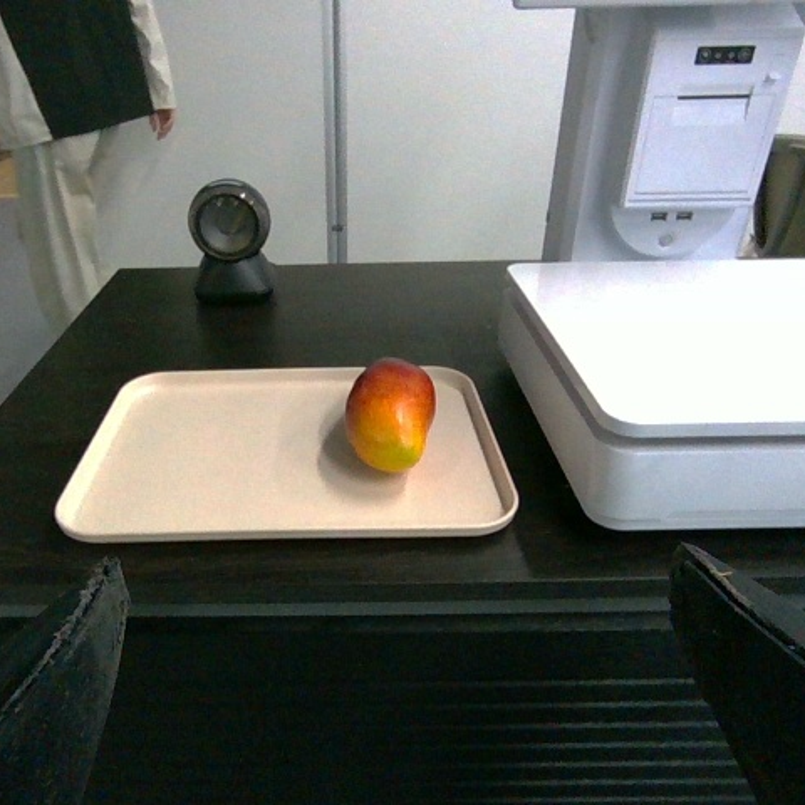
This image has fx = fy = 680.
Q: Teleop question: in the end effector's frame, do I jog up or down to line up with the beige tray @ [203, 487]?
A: Down
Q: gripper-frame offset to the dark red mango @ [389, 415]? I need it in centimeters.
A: 3.1cm to the right / 16.0cm down / 31.6cm forward
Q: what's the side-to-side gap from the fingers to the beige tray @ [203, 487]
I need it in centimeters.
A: 9.7cm to the left
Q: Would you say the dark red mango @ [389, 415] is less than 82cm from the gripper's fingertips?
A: Yes
